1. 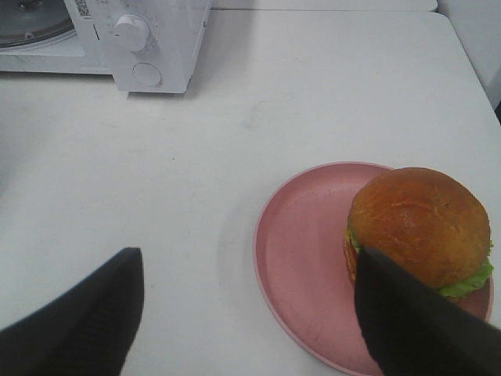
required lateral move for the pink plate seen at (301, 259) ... right
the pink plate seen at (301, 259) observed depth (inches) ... 14.6
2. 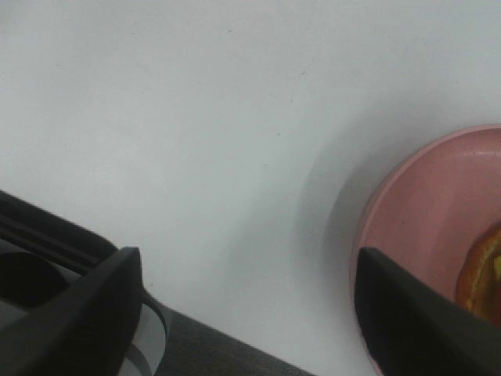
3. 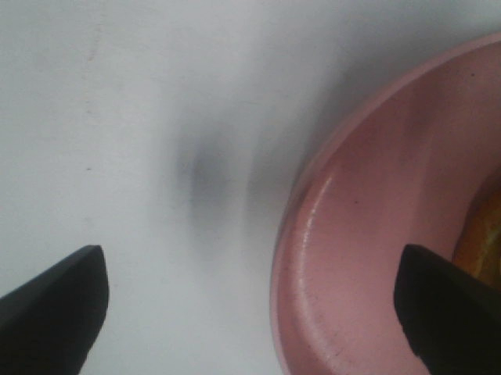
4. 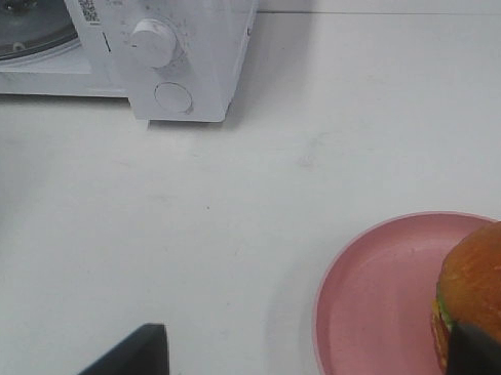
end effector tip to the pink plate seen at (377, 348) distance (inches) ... 10.2
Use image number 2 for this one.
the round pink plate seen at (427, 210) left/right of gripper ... right
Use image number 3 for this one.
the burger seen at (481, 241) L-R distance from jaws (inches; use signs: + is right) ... 4.2
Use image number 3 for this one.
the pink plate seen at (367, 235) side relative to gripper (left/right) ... right
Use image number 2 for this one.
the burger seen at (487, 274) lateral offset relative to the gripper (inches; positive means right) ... 6.0
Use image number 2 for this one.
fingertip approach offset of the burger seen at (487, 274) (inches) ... 4.2
